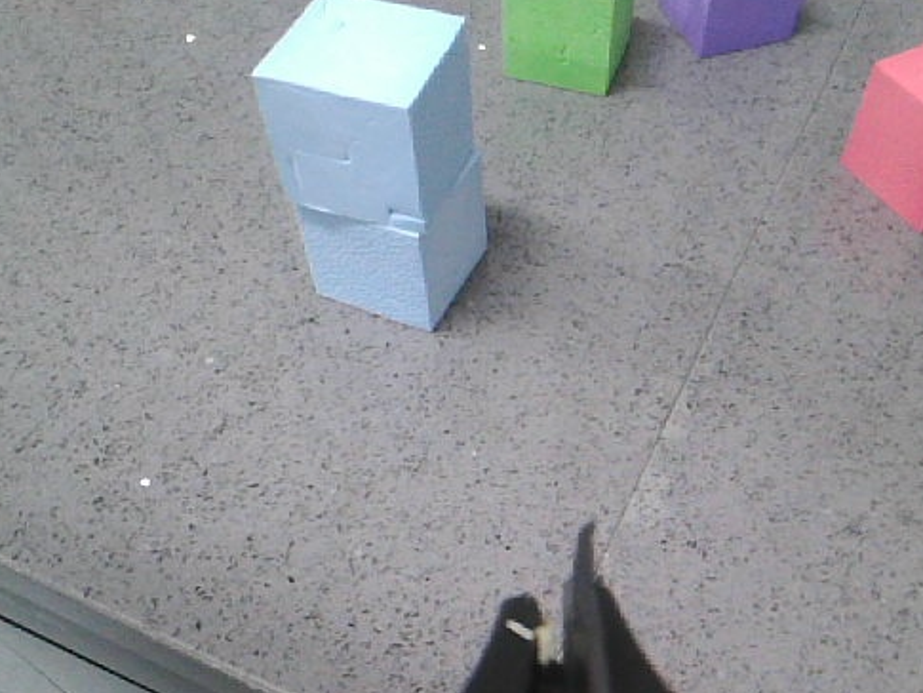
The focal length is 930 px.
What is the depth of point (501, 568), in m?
0.35
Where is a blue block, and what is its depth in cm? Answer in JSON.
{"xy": [364, 88], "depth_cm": 33.3}
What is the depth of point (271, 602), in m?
0.34
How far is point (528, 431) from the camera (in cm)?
39.1
